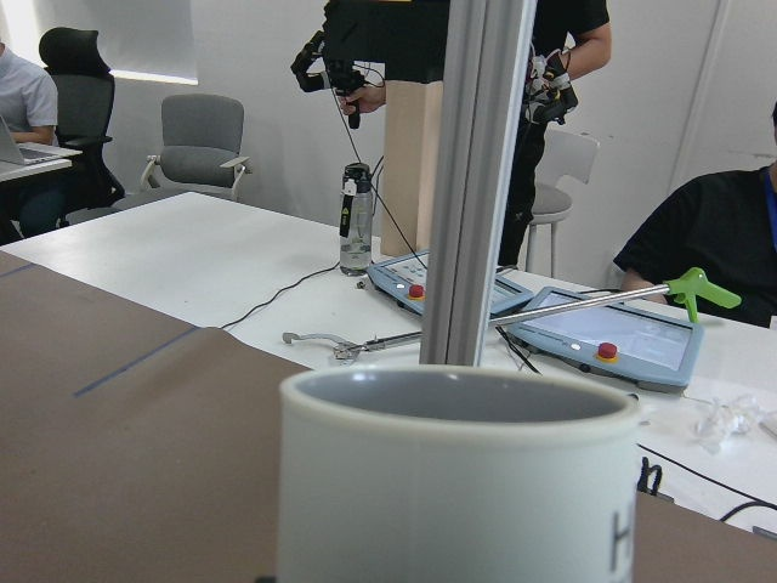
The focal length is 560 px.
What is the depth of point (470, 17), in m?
0.441
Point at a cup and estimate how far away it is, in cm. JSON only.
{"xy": [427, 473], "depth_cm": 10.7}
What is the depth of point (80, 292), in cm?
90.3
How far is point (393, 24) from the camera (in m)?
1.127
